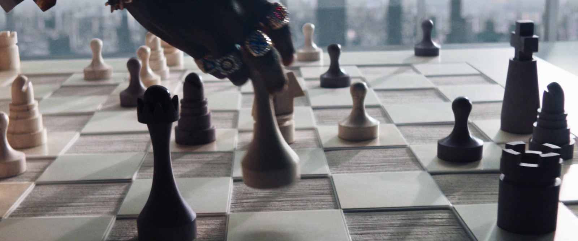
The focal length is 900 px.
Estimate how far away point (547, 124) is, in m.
0.602
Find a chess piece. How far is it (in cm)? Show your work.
Location: (267, 147)
Opposite edges: (258, 74), (273, 188)
Apparent size = √((273 − 258)² + (188 − 74)²) = 115 px
Real size ≈ 6.2 cm
Depth = focal length × real size ÷ apparent size = 900 × 6.2 ÷ 115 = 48.5 cm
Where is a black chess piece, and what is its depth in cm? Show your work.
Location: (522, 82)
Opposite edges: (517, 133), (526, 20)
Apparent size = √((526 − 517)² + (133 − 20)²) = 113 px
Real size ≈ 8.4 cm
Depth = focal length × real size ÷ apparent size = 900 × 8.4 ÷ 113 = 66.9 cm
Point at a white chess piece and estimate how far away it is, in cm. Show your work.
Location: (146, 67)
Opposite edges: (141, 46), (151, 85)
Apparent size = √((151 − 141)² + (85 − 46)²) = 40 px
Real size ≈ 3.7 cm
Depth = focal length × real size ÷ apparent size = 900 × 3.7 ÷ 40 = 83.2 cm
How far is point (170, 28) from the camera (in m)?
0.430
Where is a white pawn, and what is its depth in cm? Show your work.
Location: (358, 118)
Opposite edges: (358, 140), (359, 82)
Apparent size = √((359 − 358)² + (140 − 82)²) = 58 px
Real size ≈ 4.3 cm
Depth = focal length × real size ÷ apparent size = 900 × 4.3 ÷ 58 = 66.7 cm
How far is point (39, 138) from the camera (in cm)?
65.8
